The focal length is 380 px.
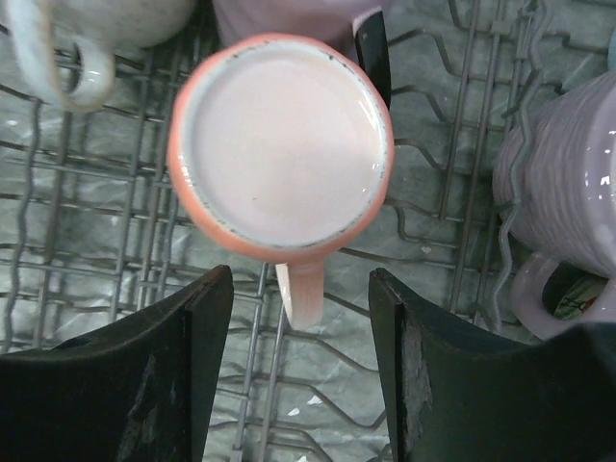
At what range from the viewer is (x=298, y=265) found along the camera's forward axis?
14.2cm

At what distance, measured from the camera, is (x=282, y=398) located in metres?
0.231

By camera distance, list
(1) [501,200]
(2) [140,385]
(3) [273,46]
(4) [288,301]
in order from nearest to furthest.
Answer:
(2) [140,385], (3) [273,46], (4) [288,301], (1) [501,200]

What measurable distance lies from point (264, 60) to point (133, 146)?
0.443ft

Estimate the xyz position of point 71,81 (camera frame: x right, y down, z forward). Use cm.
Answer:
(-14.5, -8.8, 22.3)

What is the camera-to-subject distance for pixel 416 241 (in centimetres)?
23.0

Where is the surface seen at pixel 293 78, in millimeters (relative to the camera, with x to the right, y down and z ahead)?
(-8, -51, 129)

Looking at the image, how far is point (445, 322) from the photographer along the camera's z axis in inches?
3.38

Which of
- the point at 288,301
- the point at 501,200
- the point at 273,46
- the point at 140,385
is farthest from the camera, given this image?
the point at 501,200

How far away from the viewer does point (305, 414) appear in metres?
0.232

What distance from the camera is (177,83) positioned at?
22.4 cm

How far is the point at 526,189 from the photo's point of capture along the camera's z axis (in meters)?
0.182

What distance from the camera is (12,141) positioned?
8.87 inches

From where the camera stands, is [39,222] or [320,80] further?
[39,222]

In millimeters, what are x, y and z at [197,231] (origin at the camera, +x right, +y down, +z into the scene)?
(-71, 2, 228)

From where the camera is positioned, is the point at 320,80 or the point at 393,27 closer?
the point at 320,80

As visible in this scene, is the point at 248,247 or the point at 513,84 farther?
the point at 513,84

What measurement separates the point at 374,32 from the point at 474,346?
12.5 centimetres

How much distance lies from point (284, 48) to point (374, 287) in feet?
0.287

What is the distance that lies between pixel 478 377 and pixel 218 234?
95mm

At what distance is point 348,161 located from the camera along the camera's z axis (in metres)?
0.134

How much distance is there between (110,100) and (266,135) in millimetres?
149

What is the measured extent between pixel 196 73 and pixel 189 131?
2.0cm
